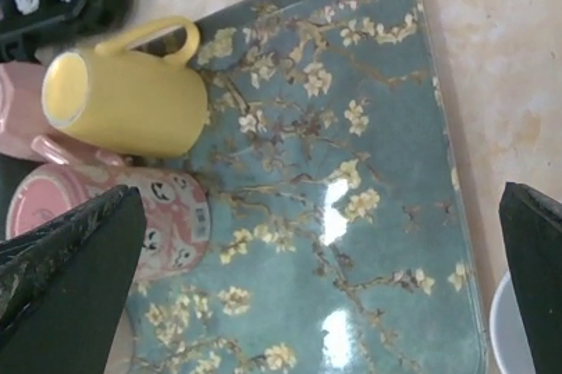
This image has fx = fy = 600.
Looking at this photo, which side of the pink mug at (6, 117) holds the yellow mug at (121, 93), right or left?

right

If the handle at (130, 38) started tipping sideways toward the pink mug at (6, 117), which side of the handle, left or right as the camera sees it, would need a brace?

left

